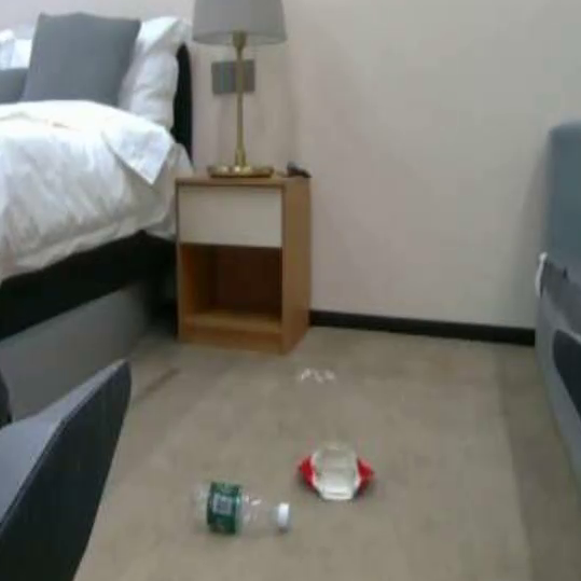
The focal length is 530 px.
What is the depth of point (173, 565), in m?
0.888
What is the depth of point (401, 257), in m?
1.954
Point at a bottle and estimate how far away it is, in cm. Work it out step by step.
Location: (224, 508)
Opposite edges: (193, 508), (289, 508)
Apparent size = 289 − 193 = 96 px
Physical size ≈ 17.9 cm
Depth = focal length × physical size ÷ apparent size = 530 × 17.9 ÷ 96 = 98.8 cm
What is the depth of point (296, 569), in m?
0.881
